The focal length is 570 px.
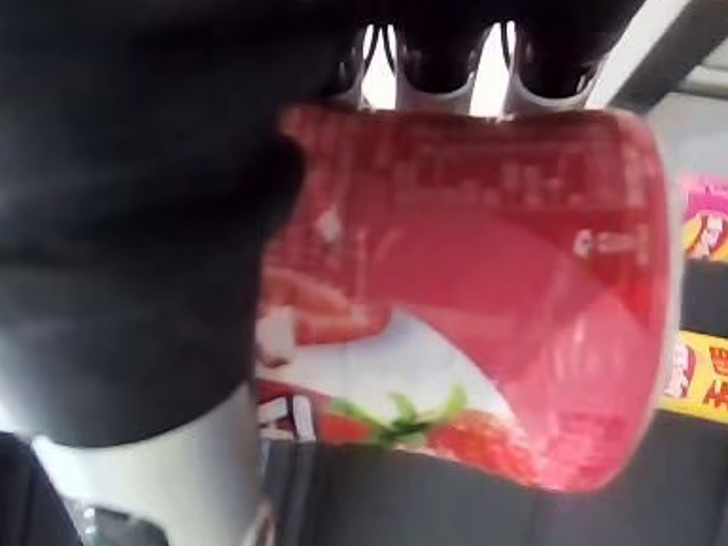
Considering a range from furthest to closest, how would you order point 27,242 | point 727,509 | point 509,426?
point 727,509 > point 509,426 > point 27,242

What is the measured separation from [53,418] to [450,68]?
10.0 centimetres

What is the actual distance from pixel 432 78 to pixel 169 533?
0.10 metres

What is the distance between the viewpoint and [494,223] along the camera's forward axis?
0.09 metres

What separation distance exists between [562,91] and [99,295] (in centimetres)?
9.7

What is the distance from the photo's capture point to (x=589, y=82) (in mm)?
113

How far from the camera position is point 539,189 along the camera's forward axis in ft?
0.29

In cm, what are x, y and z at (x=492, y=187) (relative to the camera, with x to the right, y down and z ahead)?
(2.0, -1.3, 9.1)

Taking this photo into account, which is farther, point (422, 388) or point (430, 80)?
point (430, 80)

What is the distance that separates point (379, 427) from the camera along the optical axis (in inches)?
3.66

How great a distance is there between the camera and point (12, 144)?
4.4 cm

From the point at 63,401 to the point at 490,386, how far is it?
0.06 meters

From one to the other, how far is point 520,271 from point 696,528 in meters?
0.62

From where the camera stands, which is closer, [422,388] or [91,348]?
[91,348]

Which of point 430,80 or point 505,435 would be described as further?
point 430,80

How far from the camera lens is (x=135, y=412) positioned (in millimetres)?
61

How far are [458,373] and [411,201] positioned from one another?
1.10 inches

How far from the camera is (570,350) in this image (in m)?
0.09

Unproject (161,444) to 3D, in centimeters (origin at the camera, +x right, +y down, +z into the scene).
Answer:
(-2.3, 2.0, 6.4)

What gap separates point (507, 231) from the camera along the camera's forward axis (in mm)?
89

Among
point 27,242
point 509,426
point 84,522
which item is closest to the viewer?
point 27,242

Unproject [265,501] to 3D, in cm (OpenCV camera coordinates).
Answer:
(-1.4, 3.4, 8.2)

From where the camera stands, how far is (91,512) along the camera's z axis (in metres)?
0.07
